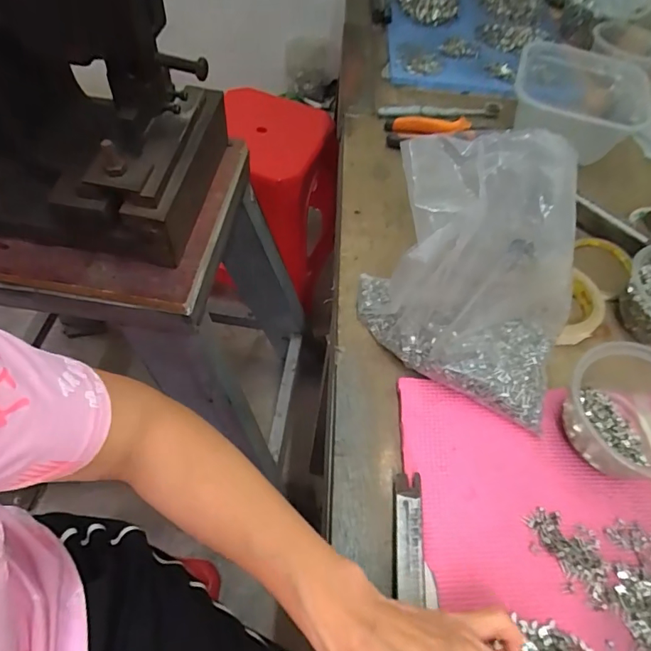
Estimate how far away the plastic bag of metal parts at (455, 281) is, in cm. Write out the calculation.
Edge pixels: (528, 129), (528, 430)
Actual size ≈ 24.9 cm
Size in pixels = 430 - 129 = 301 px
Focal length ≈ 470 px
Distance from the camera = focal length × actual size / size in pixels = 470 × 24.9 / 301 = 38.9 cm
